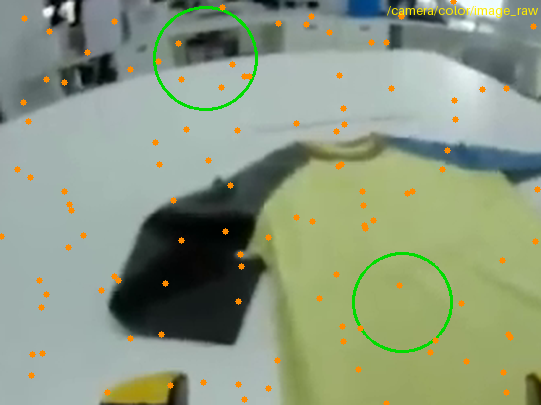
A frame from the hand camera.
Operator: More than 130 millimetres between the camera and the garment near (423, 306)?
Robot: Yes.
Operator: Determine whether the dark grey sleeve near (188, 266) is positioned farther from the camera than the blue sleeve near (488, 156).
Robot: No.
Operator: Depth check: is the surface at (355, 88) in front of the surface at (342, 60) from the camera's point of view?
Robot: Yes.
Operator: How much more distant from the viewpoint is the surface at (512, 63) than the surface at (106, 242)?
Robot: Depth difference is 1713 millimetres.
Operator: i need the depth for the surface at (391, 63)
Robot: Its depth is about 900 millimetres.
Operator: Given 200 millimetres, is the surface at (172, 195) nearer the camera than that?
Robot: No.
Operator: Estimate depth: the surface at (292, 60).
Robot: Looks like 938 millimetres.
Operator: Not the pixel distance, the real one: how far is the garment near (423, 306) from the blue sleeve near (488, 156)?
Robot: I get 316 millimetres.
